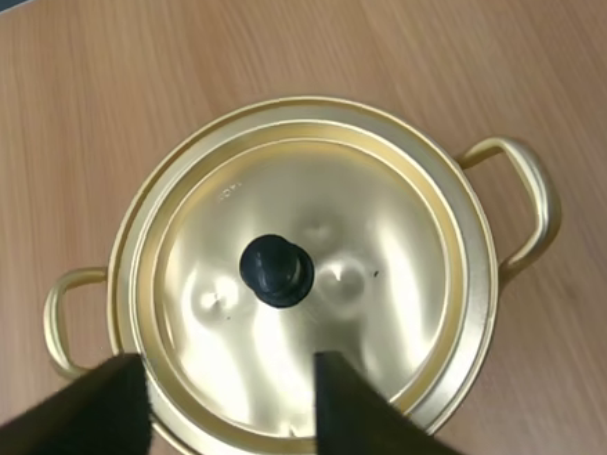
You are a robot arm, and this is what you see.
- Distance from camera to the surface at x=538, y=64 minus distance to the lid @ x=390, y=224: what is it?
(A) 0.328 meters (B) 0.079 meters (C) 0.161 meters
- (B)
- How distant is the surface at x=563, y=262 from the lid @ x=390, y=224?
(A) 0.196 meters (B) 0.107 meters
- (B)
- Distance from the surface at x=331, y=282 to the surface at x=187, y=298?
(A) 0.111 meters (B) 0.067 meters
- (B)
- How far away does the surface at x=187, y=298 sit from the point where this was shot?
(A) 0.349 meters (B) 0.245 meters
- (B)
